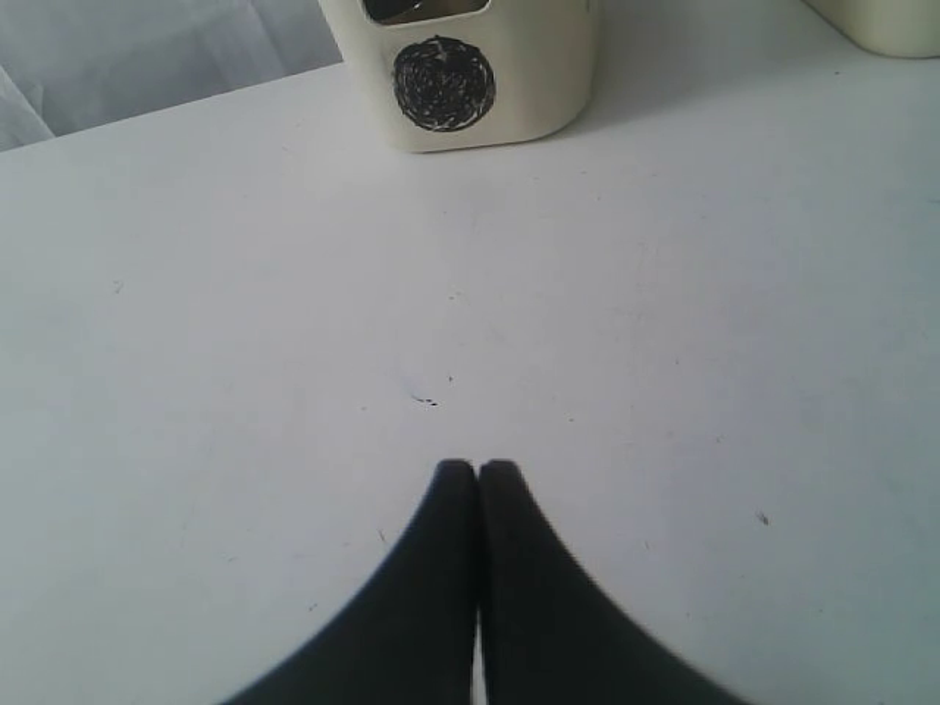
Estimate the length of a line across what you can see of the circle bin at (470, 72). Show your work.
Actual span: about 15.5 cm
Opposite edges: (354, 75), (592, 75)
Span in the image = 592 - 354 = 238 px
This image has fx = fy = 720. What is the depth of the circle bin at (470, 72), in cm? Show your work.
Depth = focal length * actual span / span in the image = 720 * 15.5 / 238 = 46.9 cm
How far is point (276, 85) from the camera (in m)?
0.68
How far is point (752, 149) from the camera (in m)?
0.42
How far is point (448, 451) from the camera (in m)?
0.30
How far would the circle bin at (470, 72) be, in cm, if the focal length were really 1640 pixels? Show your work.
Depth = focal length * actual span / span in the image = 1640 * 15.5 / 238 = 106.8 cm
